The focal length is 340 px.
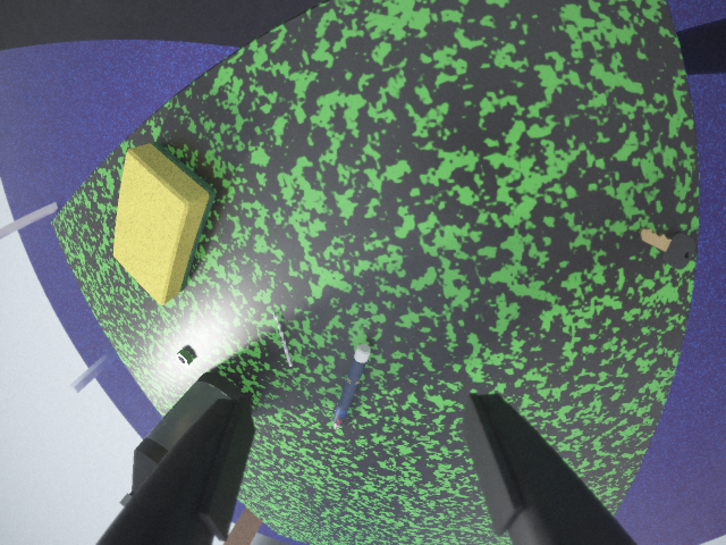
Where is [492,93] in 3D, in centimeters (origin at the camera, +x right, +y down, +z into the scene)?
(6.1, -8.4, 13.6)

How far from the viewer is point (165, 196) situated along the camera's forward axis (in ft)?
0.622

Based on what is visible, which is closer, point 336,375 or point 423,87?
point 423,87

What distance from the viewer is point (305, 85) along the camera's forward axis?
161mm

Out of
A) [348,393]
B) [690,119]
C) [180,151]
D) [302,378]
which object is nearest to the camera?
[690,119]

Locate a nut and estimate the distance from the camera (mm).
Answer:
(184, 358), 309 mm

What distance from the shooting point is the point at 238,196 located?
0.680 ft

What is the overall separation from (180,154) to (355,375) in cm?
20.2

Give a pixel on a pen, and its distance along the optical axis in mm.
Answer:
(351, 383), 239 mm

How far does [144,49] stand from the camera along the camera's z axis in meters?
1.079

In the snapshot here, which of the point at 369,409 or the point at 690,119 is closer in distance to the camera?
the point at 690,119

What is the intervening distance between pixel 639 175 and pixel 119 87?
195.2 cm

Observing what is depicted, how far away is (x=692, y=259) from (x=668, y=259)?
0.022 metres

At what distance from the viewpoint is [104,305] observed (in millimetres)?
351

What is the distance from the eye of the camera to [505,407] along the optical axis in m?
0.085

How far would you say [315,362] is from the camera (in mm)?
255

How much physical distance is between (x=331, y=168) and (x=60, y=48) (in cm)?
259.6

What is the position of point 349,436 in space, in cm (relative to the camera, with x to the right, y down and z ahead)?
(-1.2, 15.3, 29.1)

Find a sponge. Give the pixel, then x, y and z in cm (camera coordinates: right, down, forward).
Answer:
[159,219], at (-13.9, -3.6, 20.0)

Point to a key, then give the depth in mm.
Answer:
(672,246), 130 mm

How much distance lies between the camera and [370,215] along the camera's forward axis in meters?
0.185
